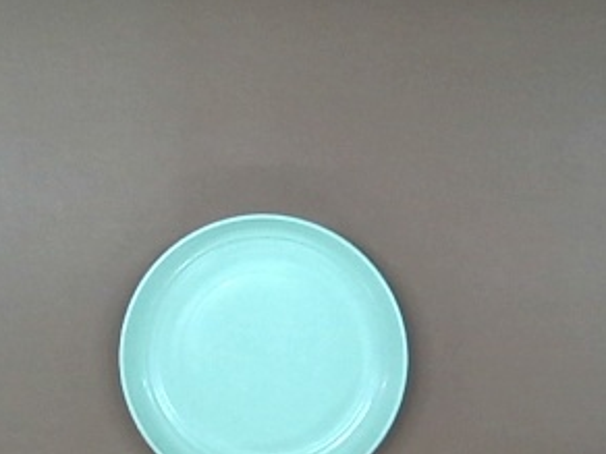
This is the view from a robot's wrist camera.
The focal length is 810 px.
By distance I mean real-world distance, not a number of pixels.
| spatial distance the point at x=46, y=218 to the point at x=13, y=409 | 0.142 meters |
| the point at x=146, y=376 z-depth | 0.560 meters |
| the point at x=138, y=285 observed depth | 0.583 meters |
